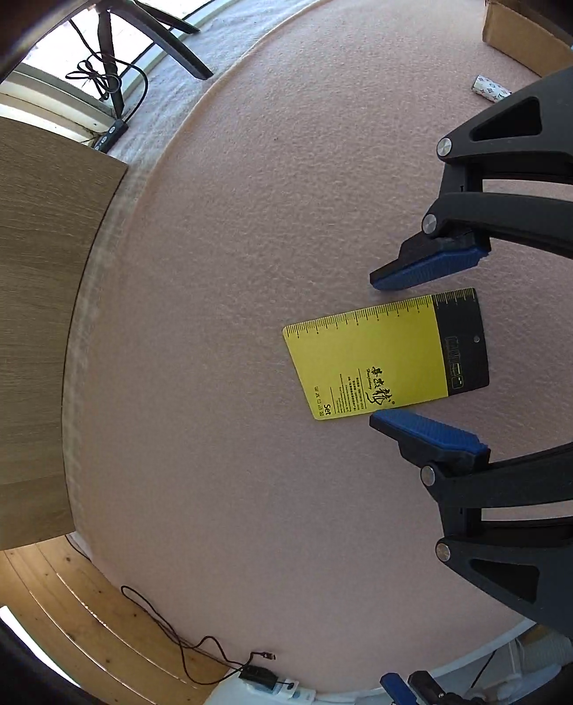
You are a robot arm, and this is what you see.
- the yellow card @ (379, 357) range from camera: 12.7 centimetres
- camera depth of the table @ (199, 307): 15.3 centimetres
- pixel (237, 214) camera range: 14.2 centimetres
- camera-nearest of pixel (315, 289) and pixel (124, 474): pixel (315, 289)
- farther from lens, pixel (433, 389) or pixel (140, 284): pixel (140, 284)
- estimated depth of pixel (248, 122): 13.6 centimetres
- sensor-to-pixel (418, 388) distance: 12.3 centimetres
